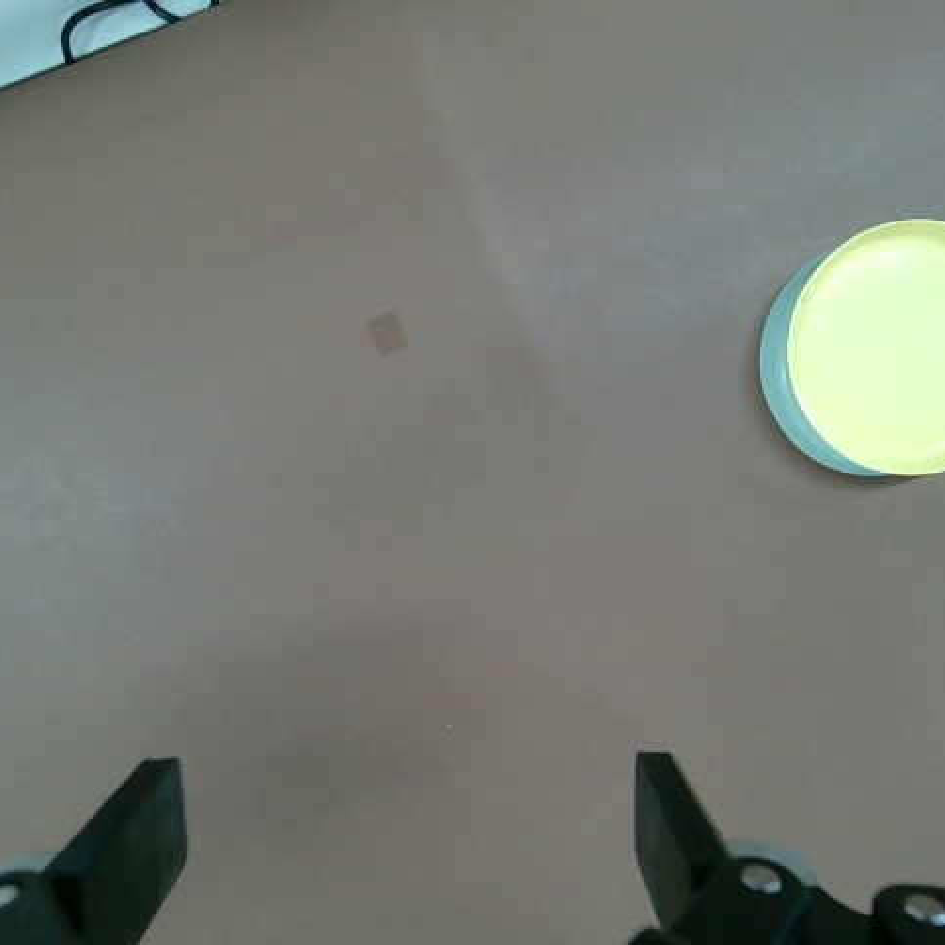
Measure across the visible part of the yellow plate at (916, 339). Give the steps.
Physical size ~ 18.2 cm
Edges: (915, 221), (915, 473)
Apparent size = 473 - 221 = 252 px
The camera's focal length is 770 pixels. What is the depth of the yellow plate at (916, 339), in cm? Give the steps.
Depth = focal length * physical size / apparent size = 770 * 18.2 / 252 = 55.6 cm
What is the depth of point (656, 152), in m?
0.581
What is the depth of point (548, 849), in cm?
61.8
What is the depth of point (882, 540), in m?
0.594
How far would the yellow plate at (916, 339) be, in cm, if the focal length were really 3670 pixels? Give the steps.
Depth = focal length * physical size / apparent size = 3670 * 18.2 / 252 = 265.1 cm
